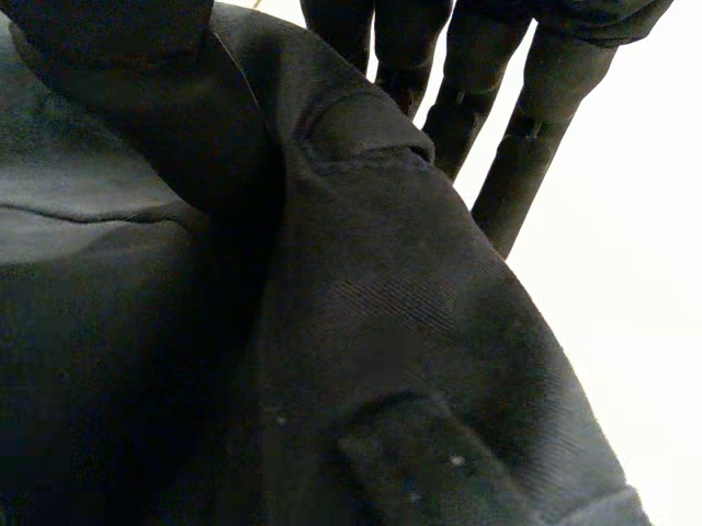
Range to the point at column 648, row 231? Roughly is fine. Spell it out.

fifty-four centimetres

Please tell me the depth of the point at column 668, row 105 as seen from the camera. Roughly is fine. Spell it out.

fifty-six centimetres

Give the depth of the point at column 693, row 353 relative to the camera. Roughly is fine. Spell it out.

fifty centimetres

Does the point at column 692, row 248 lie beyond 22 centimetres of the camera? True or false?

true

